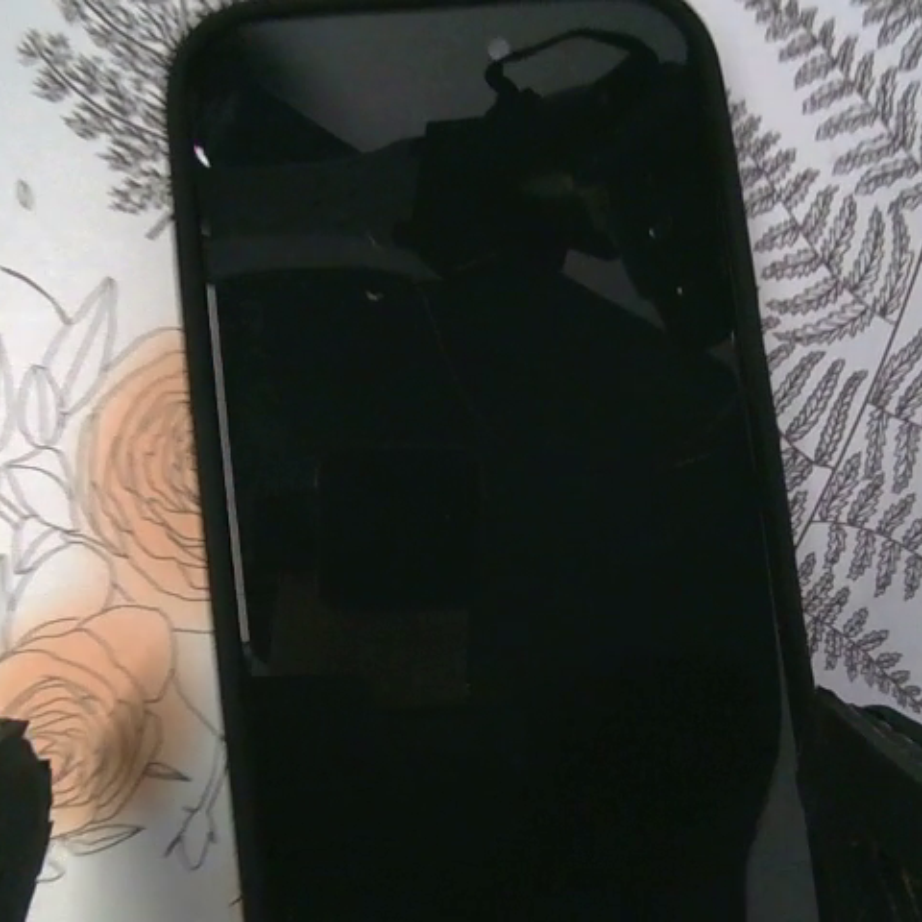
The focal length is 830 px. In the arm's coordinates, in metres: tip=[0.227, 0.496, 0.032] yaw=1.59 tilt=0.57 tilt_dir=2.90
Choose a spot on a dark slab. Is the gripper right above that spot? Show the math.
Dark slab: pixel (492, 483)
Spot straight below the gripper: (424, 734)
Offset right in the image ≈ 0.010 m
Offset up in the image ≈ 0.034 m
Image right, in the arm's axes = (cos(yaw), sin(yaw)) = (cos(1.59), sin(1.59)) = (-0.019, 1.000)
Image up, in the arm's axes = (-sin(yaw), cos(yaw)) = (-1.000, -0.019)
Move = offset right × image right + offset up × image up = 0.010 × (-0.019, 1.000) + 0.034 × (-1.000, -0.019) = (-0.034, 0.009) m
Target = tip + move = (0.227, 0.496) + (-0.034, 0.009) = (0.193, 0.505) m
Length of the move = √((-0.034)² + 0.009²) = 0.035 m
Lined up (within 0.02 m)? 0.035 ≥ 0.02, so no
